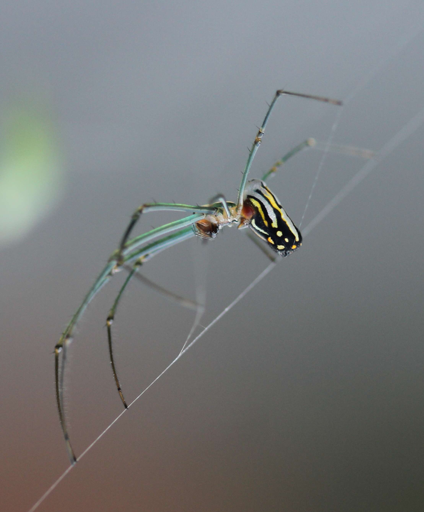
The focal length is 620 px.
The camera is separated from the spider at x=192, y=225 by 5 cm.
